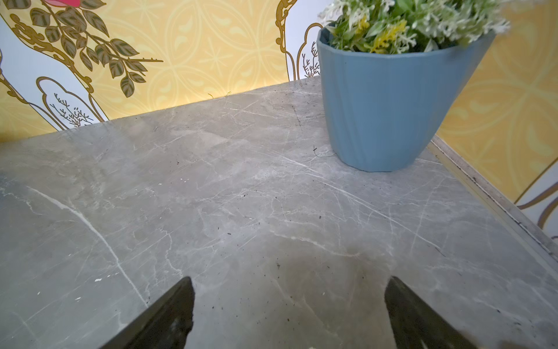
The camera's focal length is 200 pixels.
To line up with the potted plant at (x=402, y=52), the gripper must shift right.
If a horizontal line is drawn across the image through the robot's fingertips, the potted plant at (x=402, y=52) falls above it.
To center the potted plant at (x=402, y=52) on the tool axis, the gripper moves 3.2 inches right and 3.9 inches up.
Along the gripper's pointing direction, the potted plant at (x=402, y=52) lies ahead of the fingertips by 3.8 inches.
